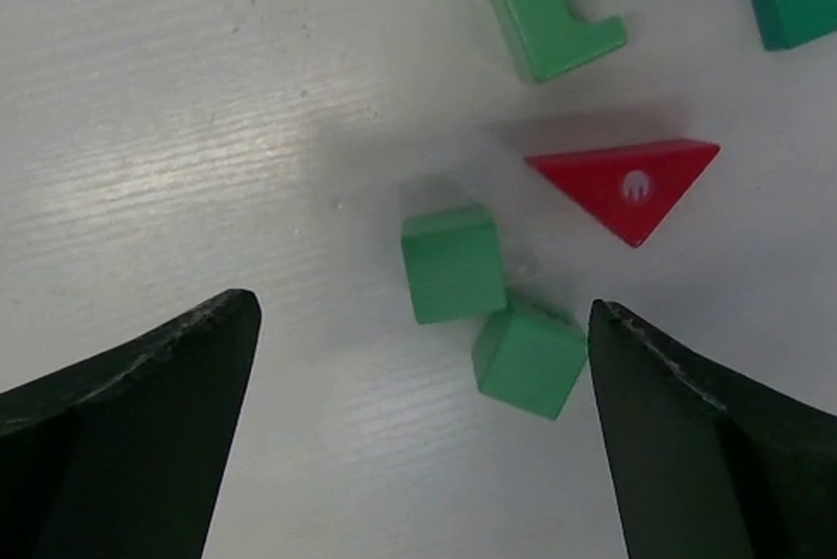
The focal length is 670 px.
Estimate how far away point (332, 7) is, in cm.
22.1
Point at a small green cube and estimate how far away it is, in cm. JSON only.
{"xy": [532, 349], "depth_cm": 21.8}
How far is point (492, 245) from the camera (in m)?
0.211
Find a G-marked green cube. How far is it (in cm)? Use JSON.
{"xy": [451, 247], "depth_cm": 21.0}
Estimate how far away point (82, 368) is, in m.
0.098
